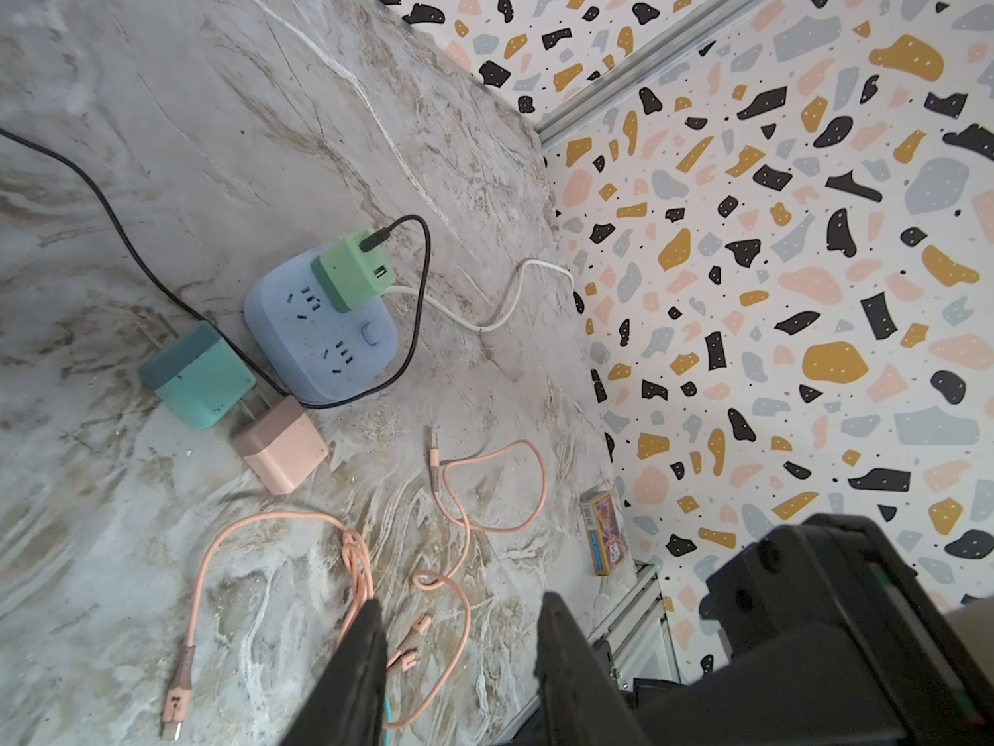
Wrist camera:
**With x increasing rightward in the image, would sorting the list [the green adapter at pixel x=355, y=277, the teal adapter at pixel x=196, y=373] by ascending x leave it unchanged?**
no

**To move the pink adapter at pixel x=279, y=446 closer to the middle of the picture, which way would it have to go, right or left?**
right

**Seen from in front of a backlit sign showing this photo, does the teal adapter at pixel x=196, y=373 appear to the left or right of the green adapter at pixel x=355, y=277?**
left

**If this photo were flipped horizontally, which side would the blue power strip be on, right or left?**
right

